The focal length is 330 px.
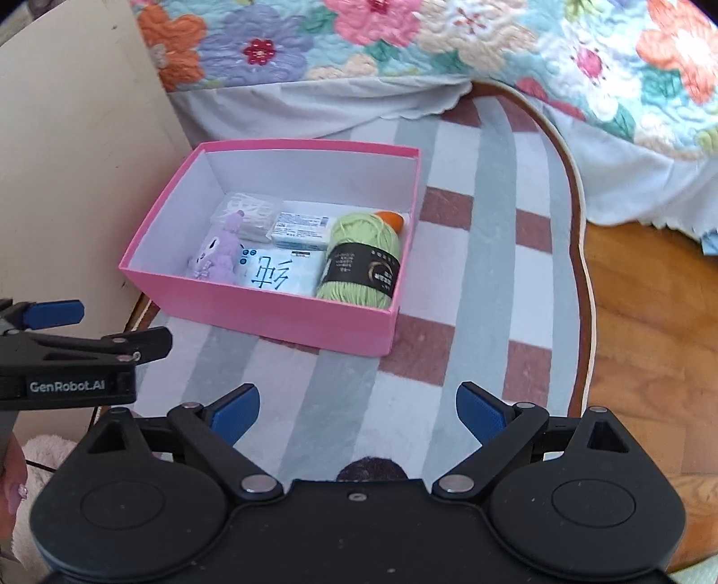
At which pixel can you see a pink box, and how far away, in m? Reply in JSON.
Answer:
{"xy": [273, 314], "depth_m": 0.292}

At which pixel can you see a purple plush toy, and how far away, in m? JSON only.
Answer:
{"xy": [215, 256], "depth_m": 0.341}

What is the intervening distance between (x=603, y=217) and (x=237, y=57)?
593 millimetres

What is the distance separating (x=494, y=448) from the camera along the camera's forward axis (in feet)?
0.221

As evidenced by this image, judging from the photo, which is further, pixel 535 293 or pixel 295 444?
pixel 535 293

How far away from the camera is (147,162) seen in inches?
13.50

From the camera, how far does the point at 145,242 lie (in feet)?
1.028

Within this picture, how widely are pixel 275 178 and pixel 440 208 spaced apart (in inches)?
8.75

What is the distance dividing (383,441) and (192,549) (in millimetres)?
286

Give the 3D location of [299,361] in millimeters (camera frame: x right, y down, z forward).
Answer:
(-61, 52, 343)

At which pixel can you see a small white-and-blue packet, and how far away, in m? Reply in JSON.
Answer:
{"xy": [300, 229], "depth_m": 0.390}

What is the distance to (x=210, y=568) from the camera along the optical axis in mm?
35

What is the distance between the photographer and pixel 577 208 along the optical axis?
0.386 metres

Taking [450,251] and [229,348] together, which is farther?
[450,251]

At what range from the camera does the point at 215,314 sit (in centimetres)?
32.5

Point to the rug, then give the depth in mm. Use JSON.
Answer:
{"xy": [471, 251], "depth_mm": 392}

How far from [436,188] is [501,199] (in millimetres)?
97

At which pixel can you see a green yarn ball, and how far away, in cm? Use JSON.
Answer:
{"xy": [363, 258], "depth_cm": 30.8}

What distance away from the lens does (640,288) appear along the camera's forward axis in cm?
36.2

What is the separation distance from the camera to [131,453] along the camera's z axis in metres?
0.057

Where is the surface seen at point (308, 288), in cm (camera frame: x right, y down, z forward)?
(-5.2, -2.5, 35.8)

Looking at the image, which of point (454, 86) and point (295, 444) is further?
point (454, 86)
